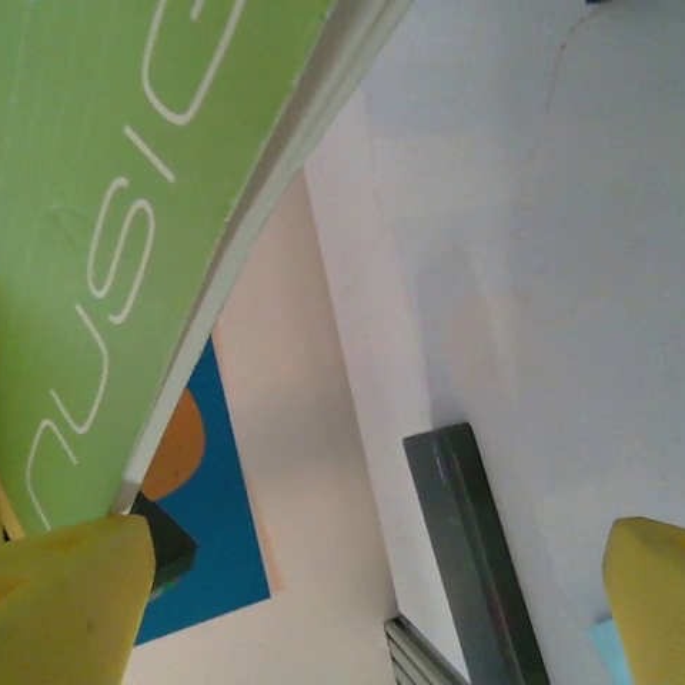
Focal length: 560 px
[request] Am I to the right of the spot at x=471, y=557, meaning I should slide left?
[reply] No
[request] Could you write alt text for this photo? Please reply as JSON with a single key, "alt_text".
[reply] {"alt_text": "Tilted close-up from between two yellow gripper tips, showing a green cover with thin white lettering, a dark bar on a pale surface, and a blue panel with an orange round shape."}
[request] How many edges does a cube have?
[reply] 12 edges
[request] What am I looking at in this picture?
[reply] It's a tilted view past two yellow gripper fingers, with a green item bearing white lettering on the left, a blue panel with an orange round shape below it, and a long dark bar against a pale surface on the right.
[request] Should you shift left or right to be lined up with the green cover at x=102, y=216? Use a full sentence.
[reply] To reach the green cover at x=102, y=216, the hand has to go left.
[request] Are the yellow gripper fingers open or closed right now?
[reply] open
